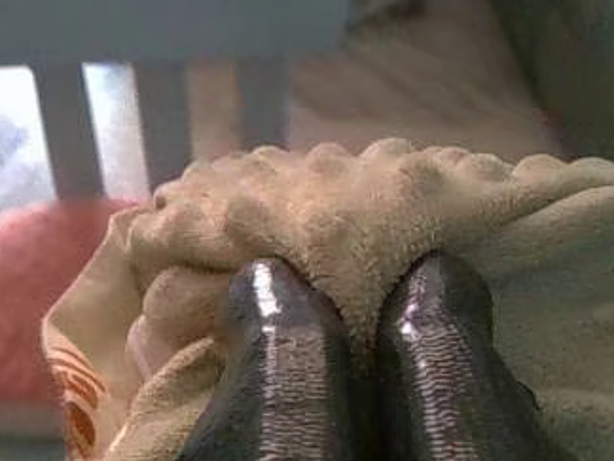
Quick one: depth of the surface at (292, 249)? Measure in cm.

9.7

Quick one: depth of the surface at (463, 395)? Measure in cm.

6.6

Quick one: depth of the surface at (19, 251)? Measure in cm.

58.4

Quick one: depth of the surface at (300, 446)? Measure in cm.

6.1

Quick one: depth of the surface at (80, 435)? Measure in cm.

12.7

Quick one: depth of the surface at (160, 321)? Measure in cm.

11.8

